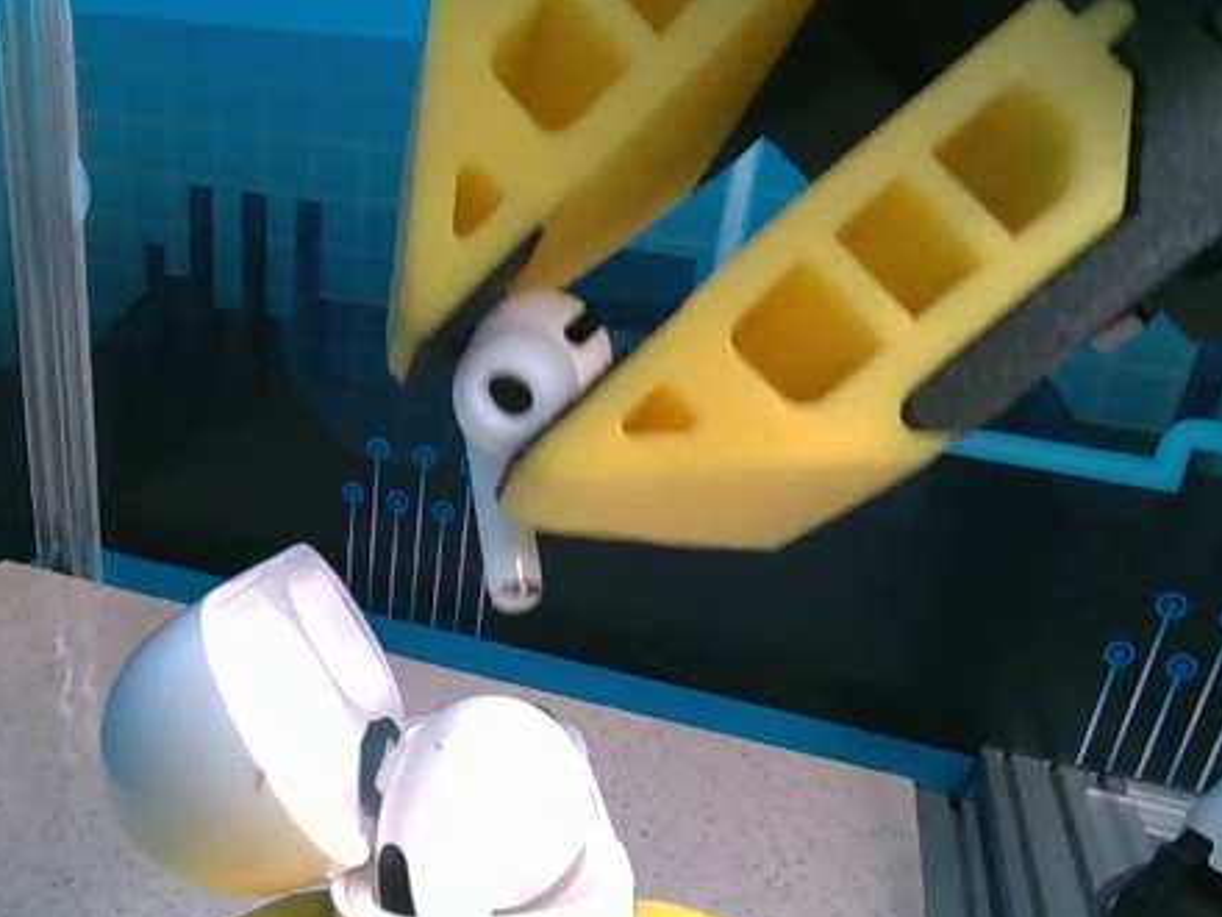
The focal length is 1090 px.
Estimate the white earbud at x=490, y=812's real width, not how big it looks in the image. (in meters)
0.016
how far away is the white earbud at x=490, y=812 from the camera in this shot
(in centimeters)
7.4
